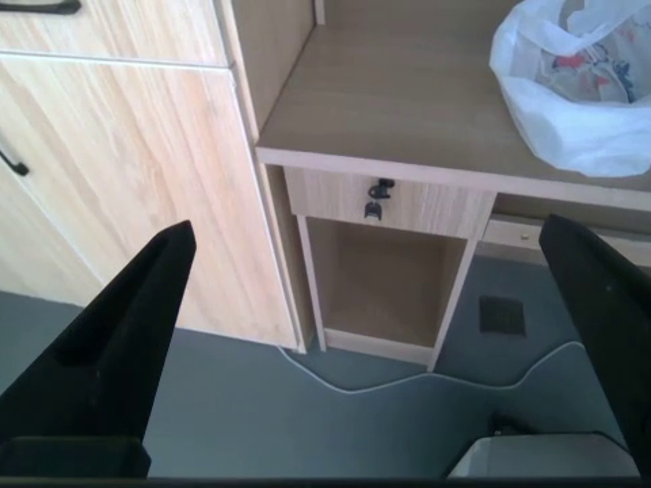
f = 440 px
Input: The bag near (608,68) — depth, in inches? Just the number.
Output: 25.5
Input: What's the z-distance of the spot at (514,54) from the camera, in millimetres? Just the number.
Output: 589
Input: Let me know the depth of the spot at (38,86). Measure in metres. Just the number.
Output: 0.581
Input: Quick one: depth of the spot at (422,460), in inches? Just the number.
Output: 38.3
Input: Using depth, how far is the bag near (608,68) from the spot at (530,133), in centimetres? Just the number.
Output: 22.5
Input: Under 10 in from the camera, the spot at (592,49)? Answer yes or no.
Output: no
